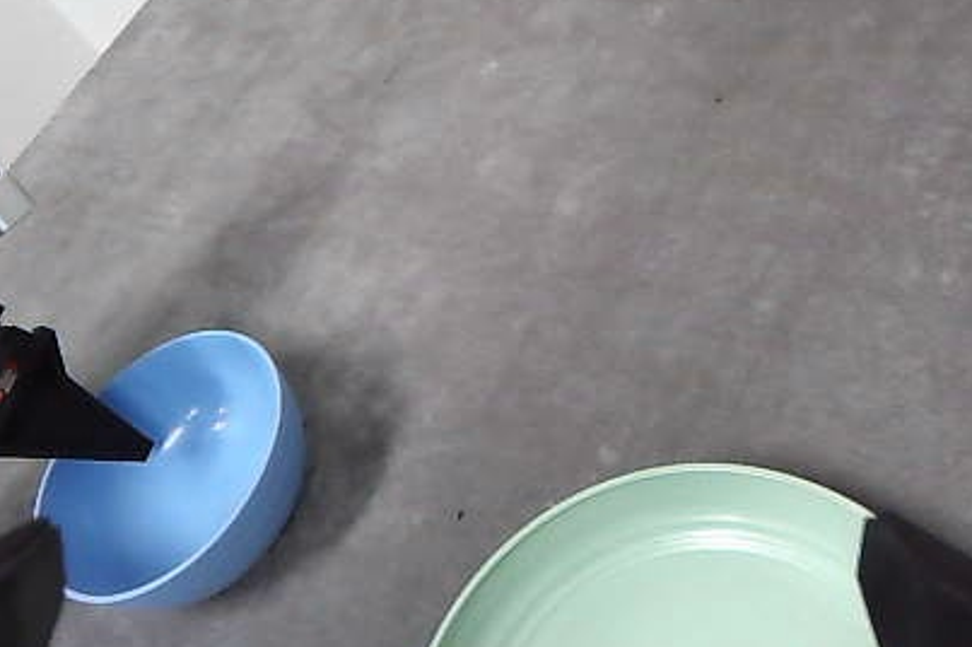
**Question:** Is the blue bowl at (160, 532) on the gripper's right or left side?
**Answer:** Left.

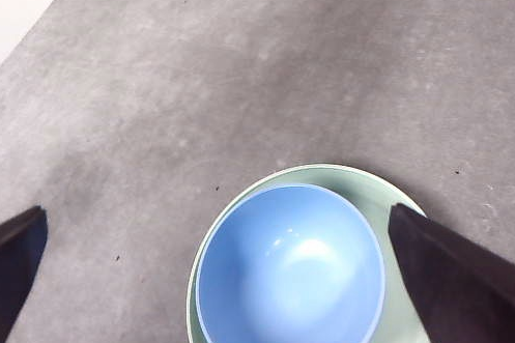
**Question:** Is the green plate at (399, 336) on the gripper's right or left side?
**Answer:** Right.

